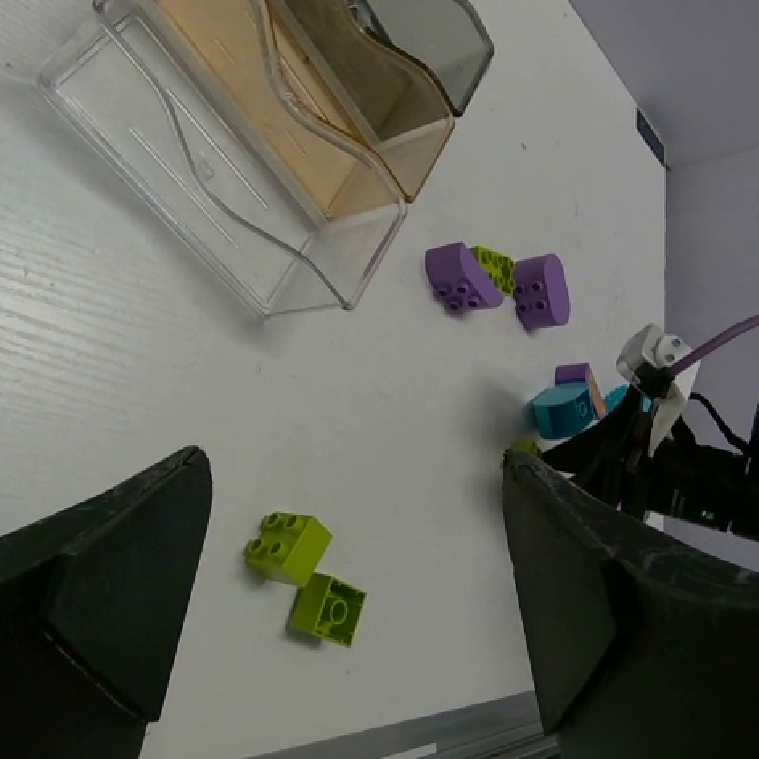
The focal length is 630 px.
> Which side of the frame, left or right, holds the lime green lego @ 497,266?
right
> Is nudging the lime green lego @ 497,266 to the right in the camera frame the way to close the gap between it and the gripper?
no
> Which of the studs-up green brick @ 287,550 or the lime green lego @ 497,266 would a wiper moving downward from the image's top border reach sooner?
the lime green lego
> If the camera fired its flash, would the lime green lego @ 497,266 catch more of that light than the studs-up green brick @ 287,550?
no
